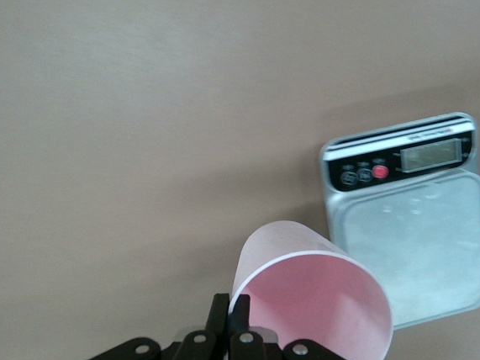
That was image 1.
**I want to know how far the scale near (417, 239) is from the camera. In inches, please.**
approximately 11.8 inches

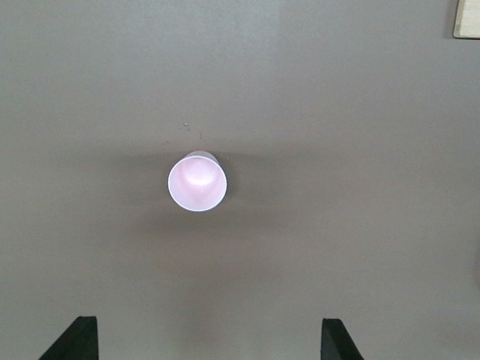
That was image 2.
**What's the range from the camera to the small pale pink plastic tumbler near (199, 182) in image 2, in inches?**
approximately 21.9 inches

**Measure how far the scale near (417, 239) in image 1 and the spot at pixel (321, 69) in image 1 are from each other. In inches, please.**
approximately 7.1 inches

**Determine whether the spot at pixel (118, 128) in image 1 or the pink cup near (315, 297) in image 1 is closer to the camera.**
the pink cup near (315, 297) in image 1

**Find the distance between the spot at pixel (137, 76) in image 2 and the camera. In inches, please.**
approximately 20.9 inches

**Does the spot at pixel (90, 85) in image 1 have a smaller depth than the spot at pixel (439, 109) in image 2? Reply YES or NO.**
YES

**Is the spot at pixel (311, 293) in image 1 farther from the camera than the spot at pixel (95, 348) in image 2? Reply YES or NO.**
YES

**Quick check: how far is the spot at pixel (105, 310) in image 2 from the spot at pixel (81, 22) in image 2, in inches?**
approximately 17.9 inches

